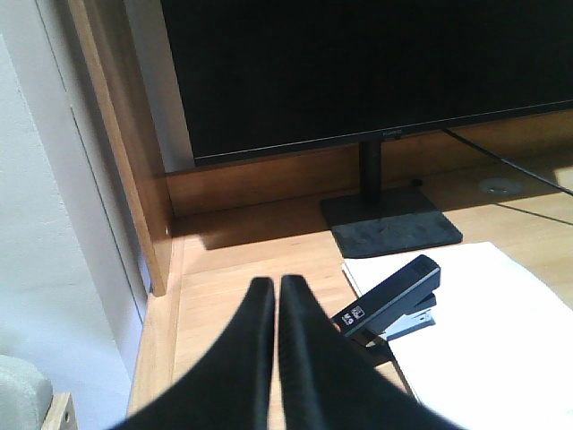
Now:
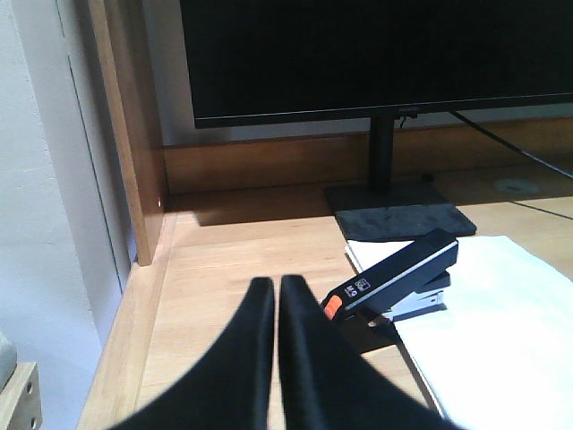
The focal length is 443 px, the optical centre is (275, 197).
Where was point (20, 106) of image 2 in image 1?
[34, 169]
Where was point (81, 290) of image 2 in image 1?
[104, 322]
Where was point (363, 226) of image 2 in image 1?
[357, 240]
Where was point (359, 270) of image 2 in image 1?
[356, 291]
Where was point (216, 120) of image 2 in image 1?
[214, 157]
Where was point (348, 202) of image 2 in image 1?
[343, 216]
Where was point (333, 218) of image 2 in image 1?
[330, 232]
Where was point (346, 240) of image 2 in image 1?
[343, 257]
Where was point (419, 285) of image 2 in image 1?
[409, 307]
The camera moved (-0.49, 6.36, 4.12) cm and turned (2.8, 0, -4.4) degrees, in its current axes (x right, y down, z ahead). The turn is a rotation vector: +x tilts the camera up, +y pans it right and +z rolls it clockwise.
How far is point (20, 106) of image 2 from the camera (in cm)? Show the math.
Same point in image 1: (34, 169)
Lens distortion: small
With the camera's turn undone = (34, 169) rotated by (-2.8, 0, 4.4) degrees = (37, 172)
Shift in y = 172 − 106 = 66 px
Pixels from centre = 172 − 197 = -25 px
Depth = (focal length × move down − pixels from centre × move ahead) ÷ shift = (443 × 6.36 − (-25) × 4.12) ÷ 66 = (2817.48 − (-103)) ÷ 66 = 2920.48 ÷ 66 = 44.2 cm
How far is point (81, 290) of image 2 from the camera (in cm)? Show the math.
Same point in image 1: (104, 322)
Lens distortion: small
With the camera's turn undone = (104, 322) rotated by (-2.8, 0, 4.4) degrees = (91, 332)
Shift in y = 332 − 290 = 42 px
Pixels from centre = 332 − 197 = 135 px
Depth = (focal length × move down − pixels from centre × move ahead) ÷ shift = (443 × 6.36 − 135 × 4.12) ÷ 42 = (2817.48 − 556.2) ÷ 42 = 2261.28 ÷ 42 = 53.8 cm
